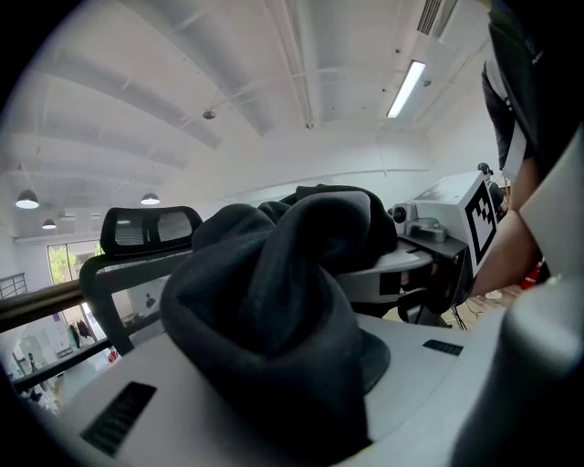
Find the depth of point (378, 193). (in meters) Depth: 2.615 meters.
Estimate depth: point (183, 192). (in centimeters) That's 347.5 centimeters.
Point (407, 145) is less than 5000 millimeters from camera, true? Yes.
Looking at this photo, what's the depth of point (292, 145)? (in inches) Looks like 111.7 inches.
